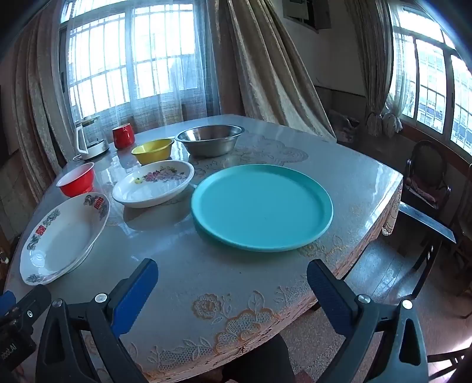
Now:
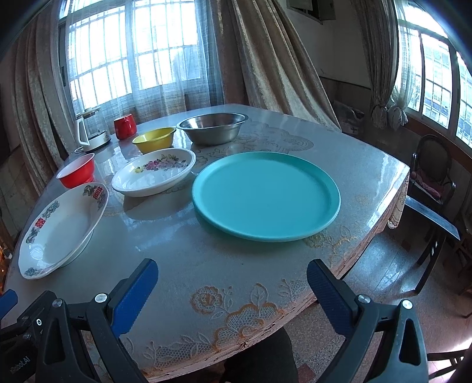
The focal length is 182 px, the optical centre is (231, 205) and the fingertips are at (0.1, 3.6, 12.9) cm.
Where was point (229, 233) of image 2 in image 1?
[227, 244]
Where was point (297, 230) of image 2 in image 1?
[292, 240]
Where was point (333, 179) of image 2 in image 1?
[326, 191]
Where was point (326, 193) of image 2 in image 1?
[320, 204]
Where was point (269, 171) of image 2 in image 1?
[265, 183]
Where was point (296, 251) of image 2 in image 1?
[291, 260]
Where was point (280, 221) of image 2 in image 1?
[275, 232]
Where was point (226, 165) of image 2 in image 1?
[224, 177]
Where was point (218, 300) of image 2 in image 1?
[217, 306]
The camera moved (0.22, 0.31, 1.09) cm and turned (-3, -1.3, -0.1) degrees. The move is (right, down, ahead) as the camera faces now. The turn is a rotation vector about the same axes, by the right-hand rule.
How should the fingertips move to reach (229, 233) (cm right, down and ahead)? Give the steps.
Match in image 1: (227, 244)
Lens distortion: small
With the camera's turn undone = (227, 244) rotated by (3, 1.3, 0.1) degrees = (231, 234)
Parallax in x = 231 - 229 = 2 px, too small to triangulate
Depth ≈ 17.8 cm
Right of the camera = (x - centre x) * depth / focal length = (229 - 231) * 17.8 / 182 = -0.2 cm
Down from the camera = (y - centre y) * depth / focal length = (233 - 205) * 17.8 / 182 = 2.7 cm
From the fingertips = (right, down, depth) - fingertips = (-0.2, 2.7, 17.8) - (0.1, 3.6, 12.9) = (-0.3, -0.9, 4.9) cm
Is that point where the fingertips would close? no
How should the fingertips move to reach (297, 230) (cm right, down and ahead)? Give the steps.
Match in image 1: (292, 240)
Lens distortion: small
With the camera's turn undone = (292, 240) rotated by (3, 1.3, 0.1) degrees = (296, 231)
Parallax in x = 296 - 297 = -1 px, too small to triangulate
Depth ≈ 18.0 cm
Right of the camera ≈ 6.9 cm
Down from the camera ≈ 2.6 cm
From the fingertips = (right, down, depth) - fingertips = (6.9, 2.6, 18.0) - (0.1, 3.6, 12.9) = (6.8, -1.0, 5.1) cm
Is that point where the fingertips would close? no
